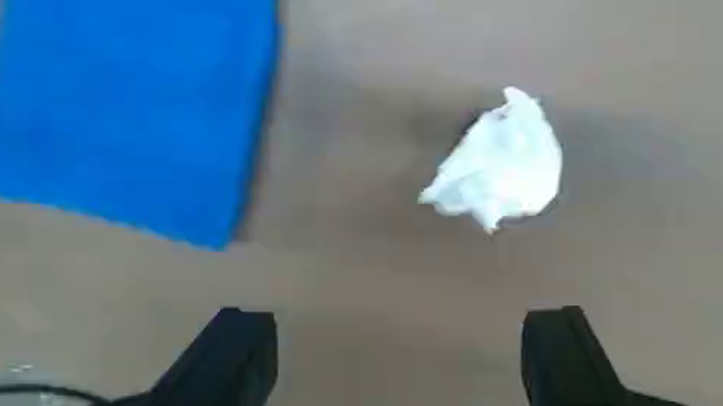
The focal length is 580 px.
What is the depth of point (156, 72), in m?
0.380
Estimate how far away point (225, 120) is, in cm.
38.6
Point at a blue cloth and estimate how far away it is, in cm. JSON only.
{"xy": [121, 78], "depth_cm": 37.8}
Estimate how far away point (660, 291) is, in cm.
44.6
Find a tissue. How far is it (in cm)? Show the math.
Pixel: (499, 167)
Edge pixels: (471, 215), (546, 118)
Size in the image = sqrt((546 - 471)^2 + (215 - 118)^2) = 123 px
Actual size ≈ 8.6 cm
Distance = focal length * actual size / size in the image = 580 * 8.6 / 123 = 40.6 cm
